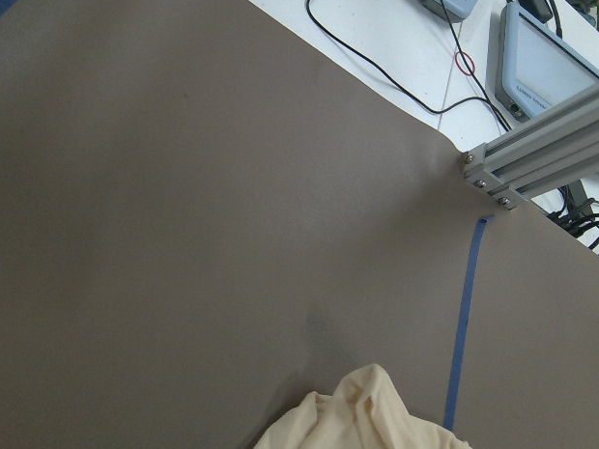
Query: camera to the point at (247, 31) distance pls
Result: 36.1 cm from the camera.
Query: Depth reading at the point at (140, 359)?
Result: It's roughly 24.8 cm from the lens.
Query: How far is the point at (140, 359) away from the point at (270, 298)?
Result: Estimated: 8.8 cm.
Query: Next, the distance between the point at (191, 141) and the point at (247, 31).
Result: It comes to 11.7 cm.
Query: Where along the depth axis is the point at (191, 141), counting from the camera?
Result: Approximately 30.6 cm.
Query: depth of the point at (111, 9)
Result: The depth is 30.8 cm.
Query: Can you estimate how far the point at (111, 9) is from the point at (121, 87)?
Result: Straight line: 6.1 cm.
